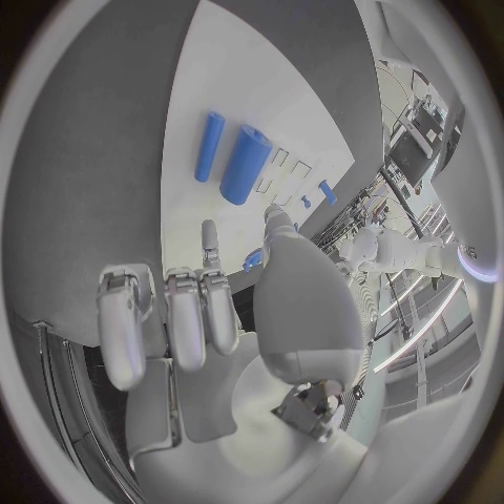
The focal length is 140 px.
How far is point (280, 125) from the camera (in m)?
0.129
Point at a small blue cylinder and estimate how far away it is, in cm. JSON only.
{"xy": [251, 151], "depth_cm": 10.7}
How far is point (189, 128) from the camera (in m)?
0.094
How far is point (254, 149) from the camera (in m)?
0.106
